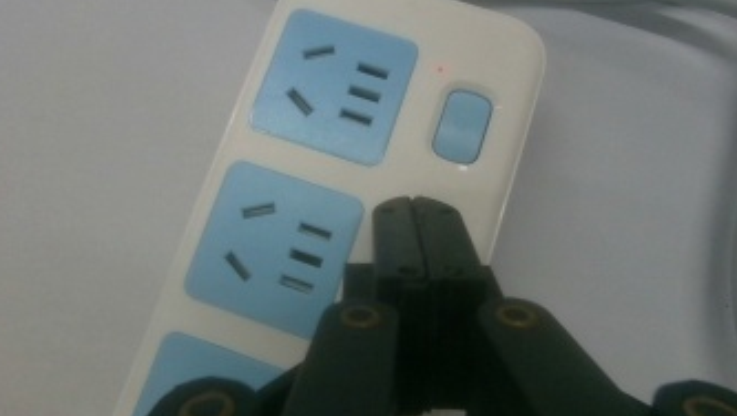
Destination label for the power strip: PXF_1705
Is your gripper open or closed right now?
It's closed.
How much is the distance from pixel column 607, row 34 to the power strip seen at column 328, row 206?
Looks like 0.106m.
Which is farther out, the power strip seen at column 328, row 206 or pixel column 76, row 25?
Pixel column 76, row 25 sits farther back.
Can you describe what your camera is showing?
My black gripper is over a white power strip with blue socket panels and a blue switch, lying on a pale grey surface.
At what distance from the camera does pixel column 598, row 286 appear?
Depth: 0.136m.
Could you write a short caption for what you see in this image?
A robot gripper hovers over a white and blue power strip.
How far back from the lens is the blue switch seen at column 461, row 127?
I'd estimate 0.115m.
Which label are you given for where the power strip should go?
The power strip should go to PXF_1705.
